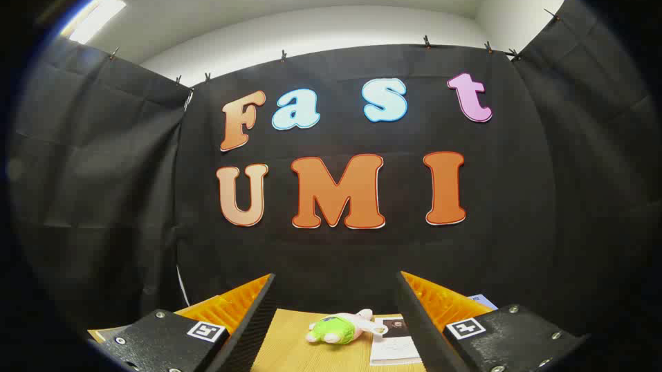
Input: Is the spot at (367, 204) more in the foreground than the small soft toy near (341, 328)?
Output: no
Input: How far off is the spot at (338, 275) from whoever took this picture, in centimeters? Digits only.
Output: 77.9
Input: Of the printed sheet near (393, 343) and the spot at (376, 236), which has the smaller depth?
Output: printed sheet near (393, 343)
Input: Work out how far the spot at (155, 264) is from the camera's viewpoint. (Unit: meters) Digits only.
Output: 0.764
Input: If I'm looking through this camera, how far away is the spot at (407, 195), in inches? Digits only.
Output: 30.8
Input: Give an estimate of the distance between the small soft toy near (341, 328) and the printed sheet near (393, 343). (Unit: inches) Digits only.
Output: 5.8
